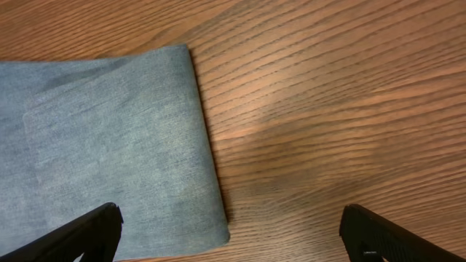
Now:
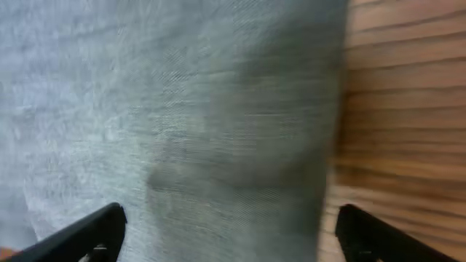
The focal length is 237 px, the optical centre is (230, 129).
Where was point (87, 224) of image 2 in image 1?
on the gripper
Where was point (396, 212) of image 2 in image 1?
[252, 155]
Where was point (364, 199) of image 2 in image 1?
[237, 154]
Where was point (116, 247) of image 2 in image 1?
on the gripper
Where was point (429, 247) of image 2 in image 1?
on the gripper
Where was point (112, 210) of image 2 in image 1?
on the gripper
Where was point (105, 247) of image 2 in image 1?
on the gripper
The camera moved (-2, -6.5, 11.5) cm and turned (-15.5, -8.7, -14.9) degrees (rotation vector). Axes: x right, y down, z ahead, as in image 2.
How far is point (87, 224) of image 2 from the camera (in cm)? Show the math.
In image 1: it moves with the camera, so can't triangulate
Depth by eye ~ 7.1 cm
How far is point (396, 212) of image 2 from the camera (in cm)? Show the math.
In image 1: (252, 155)
Lens distortion: small
Corrected for the turn = (252, 155) rotated by (15.5, 8.7, 14.9) degrees = (290, 101)
Disparity in y = 101 - 212 = -111 px
Pixels from centre = 101 - 129 = -28 px
Depth = (focal length * move down - pixels from centre * move ahead) / disparity = (237 * (-6.5) - (-28) * 11.5) / (-111) = (-1540.5 - (-322)) / (-111) = -1218.5 / (-111) = 11.0 cm
